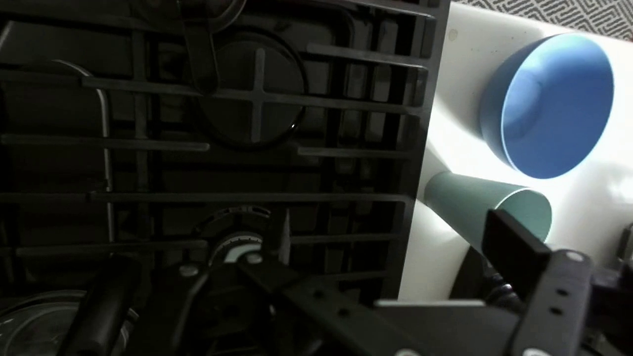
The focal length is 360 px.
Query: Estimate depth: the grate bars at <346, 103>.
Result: approx. 38.3 centimeters
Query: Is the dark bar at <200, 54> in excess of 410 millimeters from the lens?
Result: no
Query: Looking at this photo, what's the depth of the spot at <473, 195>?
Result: approx. 40.1 centimeters
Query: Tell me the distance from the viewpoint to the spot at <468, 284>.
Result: approx. 52.7 centimeters
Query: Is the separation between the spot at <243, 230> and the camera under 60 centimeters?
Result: yes
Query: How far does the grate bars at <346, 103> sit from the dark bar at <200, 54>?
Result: approx. 15.2 centimeters
